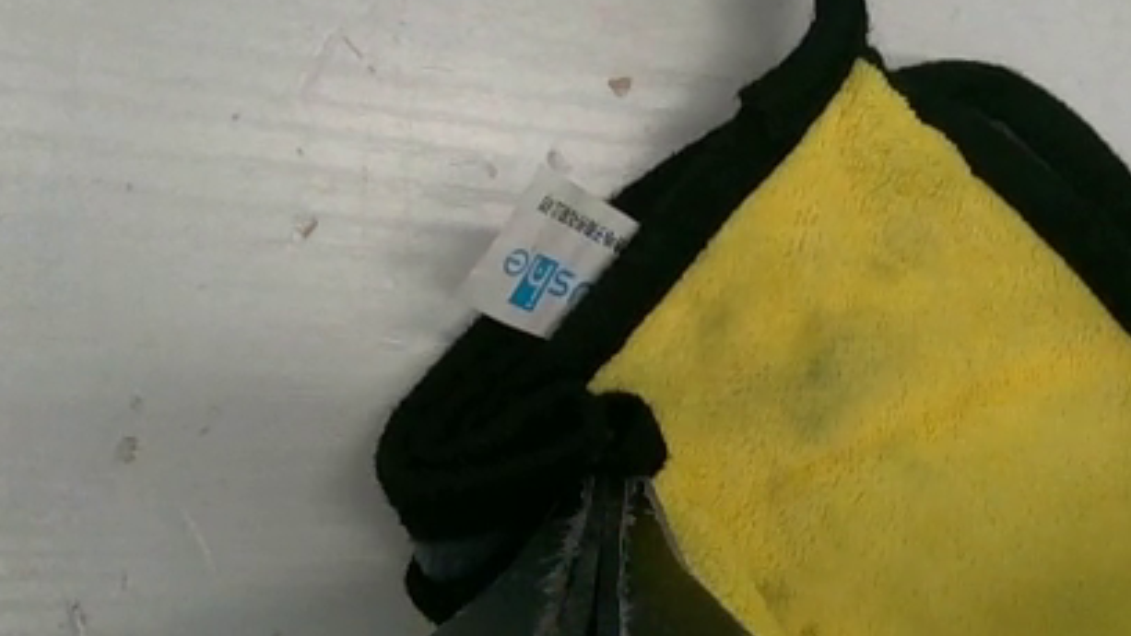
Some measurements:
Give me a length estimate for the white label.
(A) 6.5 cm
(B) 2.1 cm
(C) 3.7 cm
B
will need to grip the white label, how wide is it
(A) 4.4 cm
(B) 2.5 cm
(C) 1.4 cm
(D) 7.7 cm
C
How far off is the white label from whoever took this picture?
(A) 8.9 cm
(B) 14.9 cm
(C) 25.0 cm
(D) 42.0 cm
B
